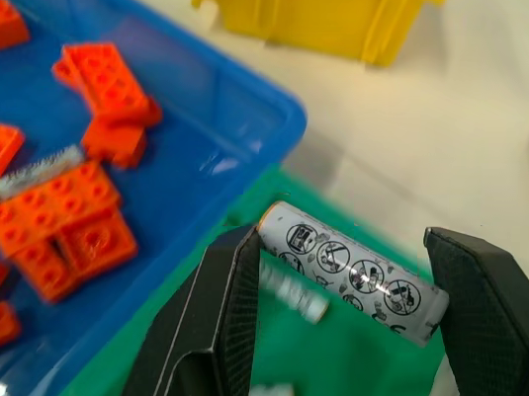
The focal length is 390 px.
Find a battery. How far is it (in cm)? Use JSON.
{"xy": [382, 288], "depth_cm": 8.7}
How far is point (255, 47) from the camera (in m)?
0.319
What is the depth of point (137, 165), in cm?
23.6
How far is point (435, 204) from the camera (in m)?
0.285
